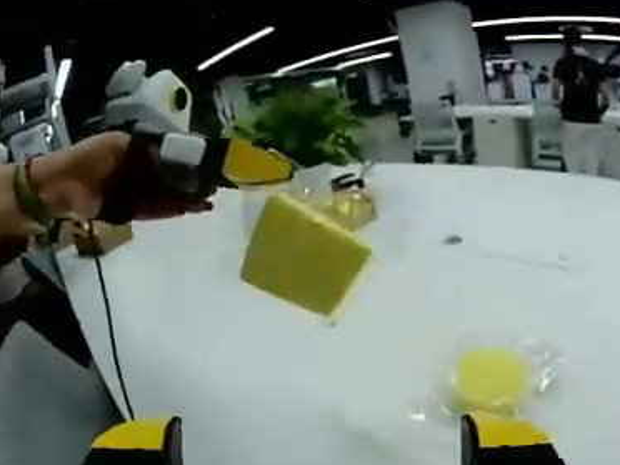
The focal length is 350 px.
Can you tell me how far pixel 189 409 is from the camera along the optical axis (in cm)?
37.0

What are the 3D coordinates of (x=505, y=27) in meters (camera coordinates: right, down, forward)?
(2.901, -3.212, 4.090)

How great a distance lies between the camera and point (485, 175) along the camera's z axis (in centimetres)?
99.1

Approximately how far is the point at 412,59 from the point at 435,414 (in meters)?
5.488

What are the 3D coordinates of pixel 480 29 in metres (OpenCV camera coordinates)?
(2.561, -3.210, 4.312)

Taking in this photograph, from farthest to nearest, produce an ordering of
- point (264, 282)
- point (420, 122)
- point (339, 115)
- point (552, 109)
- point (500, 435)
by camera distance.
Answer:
point (420, 122), point (552, 109), point (339, 115), point (264, 282), point (500, 435)

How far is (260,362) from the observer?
1.415ft

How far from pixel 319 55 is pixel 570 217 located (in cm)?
538.8

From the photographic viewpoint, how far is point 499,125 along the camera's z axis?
9.004 feet

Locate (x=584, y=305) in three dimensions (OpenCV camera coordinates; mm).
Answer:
(367, 89, 360)

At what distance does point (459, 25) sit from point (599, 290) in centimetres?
535.4

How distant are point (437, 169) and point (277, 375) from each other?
989 millimetres

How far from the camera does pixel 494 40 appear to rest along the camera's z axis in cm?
428.8

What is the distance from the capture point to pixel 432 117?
11.005 feet

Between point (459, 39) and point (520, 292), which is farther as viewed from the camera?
point (459, 39)

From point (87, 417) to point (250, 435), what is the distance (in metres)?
0.223

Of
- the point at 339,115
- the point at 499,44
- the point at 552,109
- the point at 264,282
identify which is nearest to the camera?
the point at 264,282

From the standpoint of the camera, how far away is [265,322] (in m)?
0.520

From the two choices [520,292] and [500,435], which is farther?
[520,292]

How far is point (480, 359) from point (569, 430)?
11.9 centimetres

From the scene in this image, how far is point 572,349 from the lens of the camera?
30.5 centimetres

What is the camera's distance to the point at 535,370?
0.979 feet

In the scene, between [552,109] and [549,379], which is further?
[552,109]
